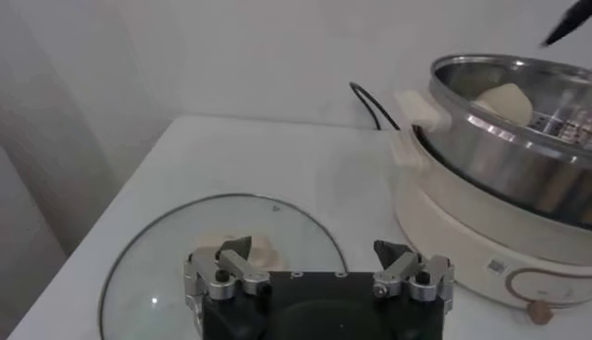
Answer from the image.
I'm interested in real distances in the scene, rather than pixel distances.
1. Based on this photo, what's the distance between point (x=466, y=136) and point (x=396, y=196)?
Approx. 178 millimetres.
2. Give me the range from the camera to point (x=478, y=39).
Approx. 573 millimetres.
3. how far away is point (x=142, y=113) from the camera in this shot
Approx. 672 millimetres.
